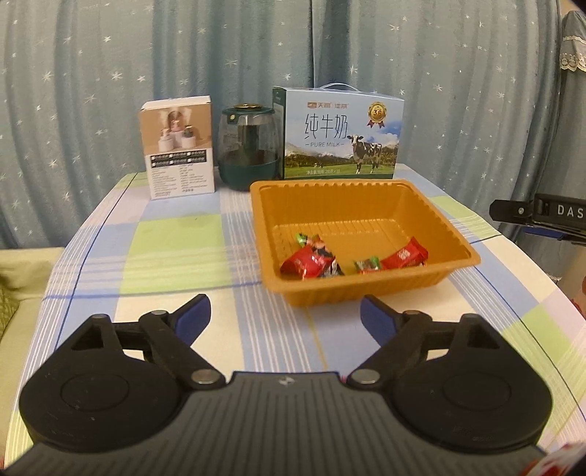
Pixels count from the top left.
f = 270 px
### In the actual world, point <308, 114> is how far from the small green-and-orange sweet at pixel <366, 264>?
Approx. 31.7 centimetres

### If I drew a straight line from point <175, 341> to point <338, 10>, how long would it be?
Approx. 78.3 centimetres

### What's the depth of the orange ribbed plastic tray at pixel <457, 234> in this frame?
Approx. 32.2 centimetres

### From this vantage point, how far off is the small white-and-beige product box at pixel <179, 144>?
Approx. 46.3 centimetres

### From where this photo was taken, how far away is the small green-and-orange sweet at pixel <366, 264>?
Approx. 34.0 centimetres

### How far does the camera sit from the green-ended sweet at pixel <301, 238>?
Approx. 37.3 centimetres

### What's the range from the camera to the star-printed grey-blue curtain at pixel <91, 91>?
Approx. 51.6 centimetres

